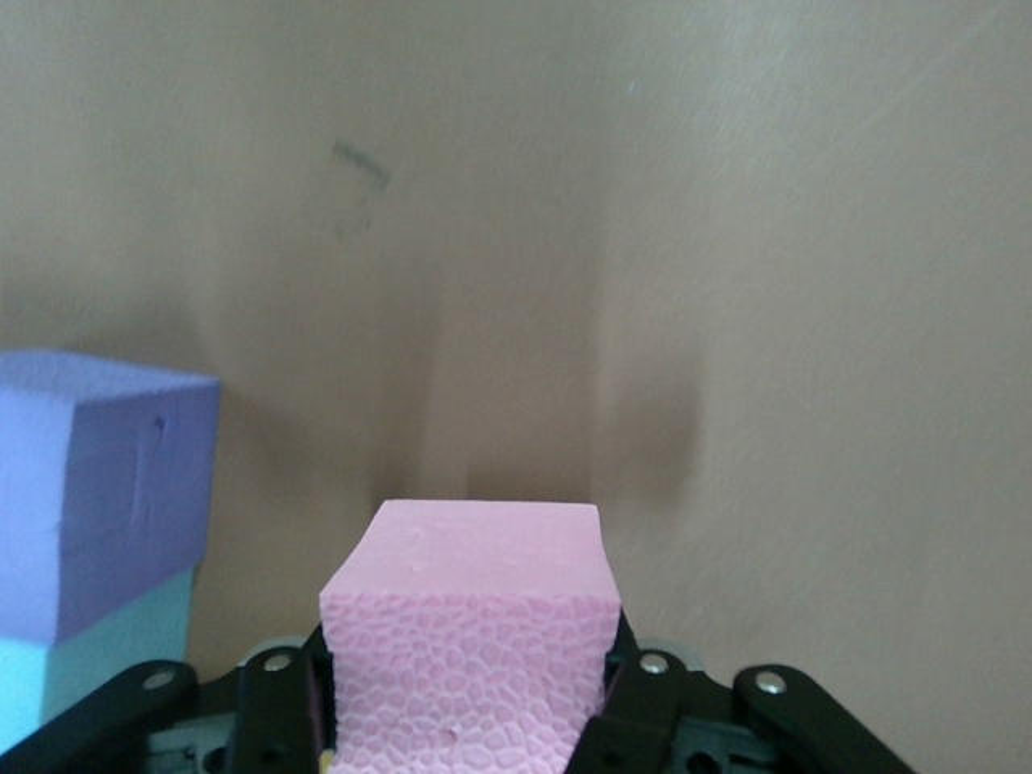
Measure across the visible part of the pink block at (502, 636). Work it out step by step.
Actual size ≈ 5.4 cm
Edges: (326, 636), (613, 636)
Size in pixels = 613 - 326 = 287 px
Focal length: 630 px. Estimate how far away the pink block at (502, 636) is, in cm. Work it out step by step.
Distance = focal length * actual size / size in pixels = 630 * 5.4 / 287 = 11.9 cm
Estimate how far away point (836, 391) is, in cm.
17.4
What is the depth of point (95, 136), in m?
0.194
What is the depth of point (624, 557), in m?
0.186
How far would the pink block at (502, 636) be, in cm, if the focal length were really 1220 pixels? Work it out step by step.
Distance = focal length * actual size / size in pixels = 1220 * 5.4 / 287 = 23.0 cm
